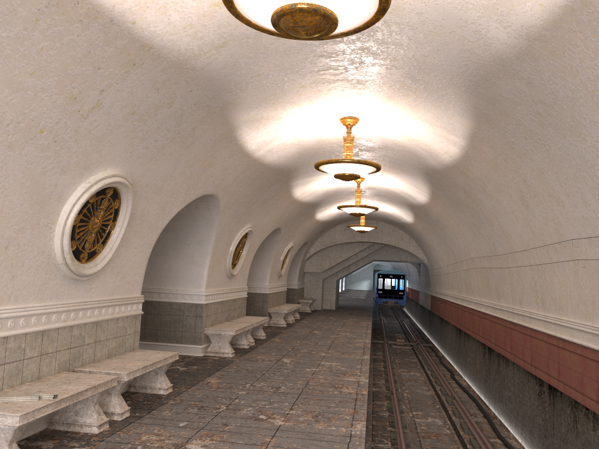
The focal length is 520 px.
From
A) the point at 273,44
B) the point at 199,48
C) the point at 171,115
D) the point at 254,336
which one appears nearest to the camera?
the point at 199,48

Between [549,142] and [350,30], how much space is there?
2882 mm

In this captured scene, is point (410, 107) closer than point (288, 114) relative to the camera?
Yes

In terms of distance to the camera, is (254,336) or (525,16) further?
(254,336)

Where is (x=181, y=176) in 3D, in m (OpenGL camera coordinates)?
(-1.60, 0.65, -7.02)

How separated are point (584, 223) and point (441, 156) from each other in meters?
3.21

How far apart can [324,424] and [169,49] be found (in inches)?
164

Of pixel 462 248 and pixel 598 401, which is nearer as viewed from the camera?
pixel 598 401

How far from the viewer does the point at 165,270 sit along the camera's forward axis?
9991 mm

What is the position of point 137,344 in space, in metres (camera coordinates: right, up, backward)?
(-2.21, -1.64, -7.09)

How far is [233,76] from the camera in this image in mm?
5653

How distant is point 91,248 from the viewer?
18.7 feet

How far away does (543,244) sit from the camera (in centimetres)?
698

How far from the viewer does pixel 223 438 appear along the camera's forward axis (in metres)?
5.06

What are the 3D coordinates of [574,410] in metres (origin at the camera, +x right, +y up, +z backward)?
(3.42, -2.31, -6.44)

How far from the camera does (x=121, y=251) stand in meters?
6.41

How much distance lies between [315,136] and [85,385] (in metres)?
5.36

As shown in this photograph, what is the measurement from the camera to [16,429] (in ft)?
12.8

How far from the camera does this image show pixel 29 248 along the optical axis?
15.5 feet

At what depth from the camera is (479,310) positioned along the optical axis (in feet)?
38.4

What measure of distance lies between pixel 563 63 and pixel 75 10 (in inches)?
144

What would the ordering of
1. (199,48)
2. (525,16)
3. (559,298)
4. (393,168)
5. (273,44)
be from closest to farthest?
(525,16) → (199,48) → (273,44) → (559,298) → (393,168)

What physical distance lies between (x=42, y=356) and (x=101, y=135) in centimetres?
222
